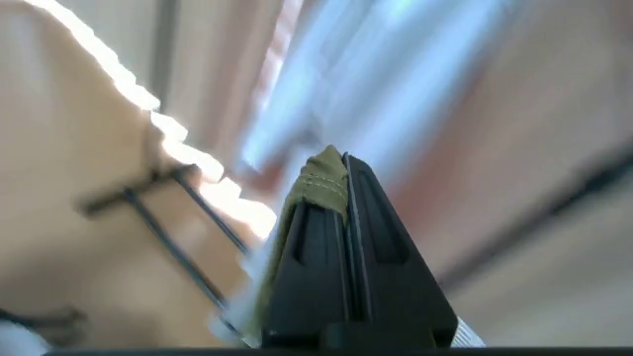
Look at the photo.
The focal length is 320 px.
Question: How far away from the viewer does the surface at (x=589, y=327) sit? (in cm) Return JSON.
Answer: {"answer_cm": 54.6}

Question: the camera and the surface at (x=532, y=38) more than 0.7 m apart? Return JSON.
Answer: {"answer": false}

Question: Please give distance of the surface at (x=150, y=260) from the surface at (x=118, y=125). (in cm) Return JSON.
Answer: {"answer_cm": 51.3}

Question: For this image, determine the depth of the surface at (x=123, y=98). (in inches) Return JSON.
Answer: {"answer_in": 44.8}

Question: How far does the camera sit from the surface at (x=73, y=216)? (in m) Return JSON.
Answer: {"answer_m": 0.838}

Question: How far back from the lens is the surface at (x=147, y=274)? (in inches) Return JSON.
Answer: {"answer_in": 31.8}

